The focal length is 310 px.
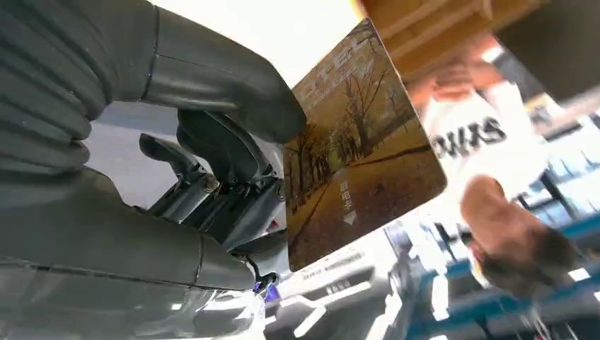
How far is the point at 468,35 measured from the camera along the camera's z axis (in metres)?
0.304

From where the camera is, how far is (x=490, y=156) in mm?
820

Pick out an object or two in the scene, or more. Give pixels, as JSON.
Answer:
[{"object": "card", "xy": [354, 149]}]

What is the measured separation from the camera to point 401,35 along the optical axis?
307 millimetres

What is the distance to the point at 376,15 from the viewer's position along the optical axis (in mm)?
289

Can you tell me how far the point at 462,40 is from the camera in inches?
12.05

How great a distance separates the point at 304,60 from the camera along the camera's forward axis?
0.462 meters

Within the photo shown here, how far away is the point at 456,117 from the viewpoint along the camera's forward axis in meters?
0.825
